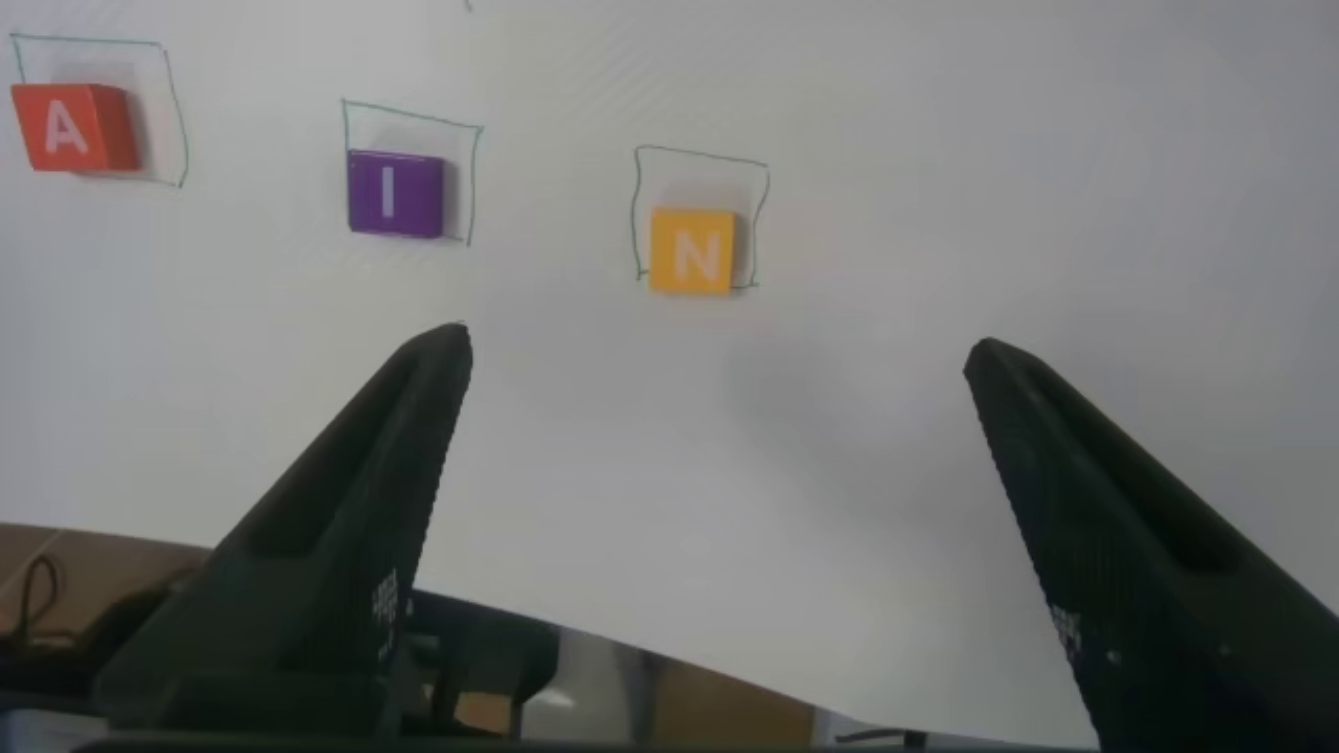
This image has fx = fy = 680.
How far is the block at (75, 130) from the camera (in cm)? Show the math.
Actual size ≈ 3.0 cm
Edge pixels: (75, 84), (75, 170)
Size in the image = 170 - 84 = 86 px
Distance = focal length × actual size / size in the image = 680 × 3.0 / 86 = 23.7 cm
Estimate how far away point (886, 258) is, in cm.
26.1
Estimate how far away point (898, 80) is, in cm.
24.3
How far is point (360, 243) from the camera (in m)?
0.266
